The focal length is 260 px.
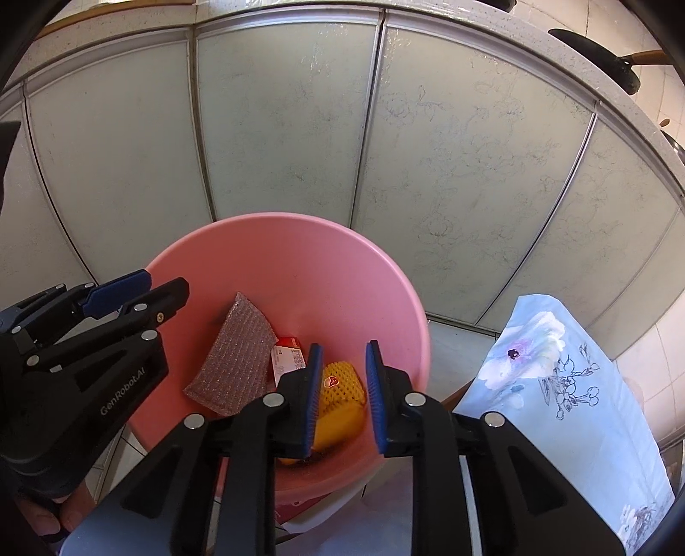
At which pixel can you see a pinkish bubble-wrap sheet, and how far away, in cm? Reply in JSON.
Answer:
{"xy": [236, 359], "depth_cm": 24.6}

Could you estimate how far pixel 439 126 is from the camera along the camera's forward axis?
0.365m

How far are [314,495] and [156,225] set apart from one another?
0.568 m

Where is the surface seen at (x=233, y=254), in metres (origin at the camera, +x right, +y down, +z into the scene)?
(-0.107, -0.027, 0.240)

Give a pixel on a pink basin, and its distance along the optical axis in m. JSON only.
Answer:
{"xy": [300, 231], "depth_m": 0.238}

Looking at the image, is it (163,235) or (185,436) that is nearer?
(185,436)

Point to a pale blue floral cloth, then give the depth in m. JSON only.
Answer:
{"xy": [557, 385], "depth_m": 0.150}

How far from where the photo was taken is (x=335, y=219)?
565mm

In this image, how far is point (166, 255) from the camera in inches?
7.26

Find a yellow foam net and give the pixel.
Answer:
(343, 385)

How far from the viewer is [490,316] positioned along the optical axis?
0.649m

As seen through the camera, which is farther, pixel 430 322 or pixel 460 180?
pixel 430 322

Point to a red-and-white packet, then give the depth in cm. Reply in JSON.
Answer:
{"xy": [289, 353], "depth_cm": 30.9}

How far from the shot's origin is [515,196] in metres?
0.403

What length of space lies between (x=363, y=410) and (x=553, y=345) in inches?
7.30

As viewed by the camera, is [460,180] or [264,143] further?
[264,143]

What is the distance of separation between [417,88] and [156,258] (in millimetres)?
426

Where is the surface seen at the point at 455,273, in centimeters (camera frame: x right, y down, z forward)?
(26.4, -2.0, 58.1)

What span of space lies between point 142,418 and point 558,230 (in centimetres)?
68.2

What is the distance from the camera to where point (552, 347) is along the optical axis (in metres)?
0.169

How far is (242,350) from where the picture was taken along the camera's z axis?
0.257 metres

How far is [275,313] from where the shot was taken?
31.8 centimetres
